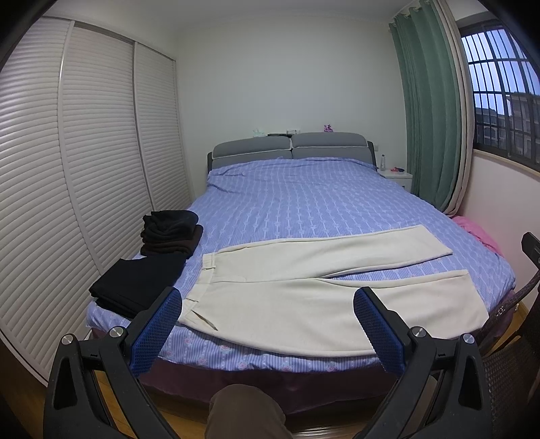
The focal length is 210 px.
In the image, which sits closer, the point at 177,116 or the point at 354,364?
the point at 354,364

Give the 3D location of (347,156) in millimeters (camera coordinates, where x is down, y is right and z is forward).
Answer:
(-870, 934, 2241)

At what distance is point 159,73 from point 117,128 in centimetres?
122.7

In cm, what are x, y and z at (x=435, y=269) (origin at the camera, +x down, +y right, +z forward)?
(14.0, 59.6, 56.2)

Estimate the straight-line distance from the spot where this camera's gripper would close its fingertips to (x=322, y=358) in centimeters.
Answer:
41.3

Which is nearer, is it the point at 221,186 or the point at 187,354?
the point at 187,354

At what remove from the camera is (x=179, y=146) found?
8.442ft

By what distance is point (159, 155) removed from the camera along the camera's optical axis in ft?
6.856

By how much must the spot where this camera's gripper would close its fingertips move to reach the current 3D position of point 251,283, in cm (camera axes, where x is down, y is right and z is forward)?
(13.2, -5.1, 51.3)

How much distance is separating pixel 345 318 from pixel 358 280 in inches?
6.18

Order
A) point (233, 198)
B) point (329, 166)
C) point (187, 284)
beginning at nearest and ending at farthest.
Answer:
1. point (187, 284)
2. point (233, 198)
3. point (329, 166)

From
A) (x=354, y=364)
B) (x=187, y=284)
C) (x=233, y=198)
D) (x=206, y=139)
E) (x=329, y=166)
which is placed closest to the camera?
(x=354, y=364)

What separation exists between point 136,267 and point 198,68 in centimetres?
296.3

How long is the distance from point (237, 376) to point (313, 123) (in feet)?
9.195

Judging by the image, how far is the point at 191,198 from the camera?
293.3cm

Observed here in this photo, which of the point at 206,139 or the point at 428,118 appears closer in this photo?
the point at 428,118

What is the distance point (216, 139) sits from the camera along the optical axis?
265.7 cm

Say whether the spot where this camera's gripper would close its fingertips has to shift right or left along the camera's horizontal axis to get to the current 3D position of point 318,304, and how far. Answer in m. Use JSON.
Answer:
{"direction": "right", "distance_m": 0.138}

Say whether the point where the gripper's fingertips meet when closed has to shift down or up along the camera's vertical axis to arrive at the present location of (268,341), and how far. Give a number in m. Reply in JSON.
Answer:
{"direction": "down", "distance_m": 0.232}

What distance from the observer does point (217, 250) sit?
83.2 cm

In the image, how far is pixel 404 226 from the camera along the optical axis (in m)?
0.857

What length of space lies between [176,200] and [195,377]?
2389 mm

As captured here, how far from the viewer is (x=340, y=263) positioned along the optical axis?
674 millimetres

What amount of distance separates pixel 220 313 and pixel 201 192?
272.0 cm

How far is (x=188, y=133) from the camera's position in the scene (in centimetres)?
264.1

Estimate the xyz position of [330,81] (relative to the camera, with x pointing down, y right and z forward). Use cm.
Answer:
(-200.4, 84.3, 222.1)

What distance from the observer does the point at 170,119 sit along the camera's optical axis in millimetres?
2293
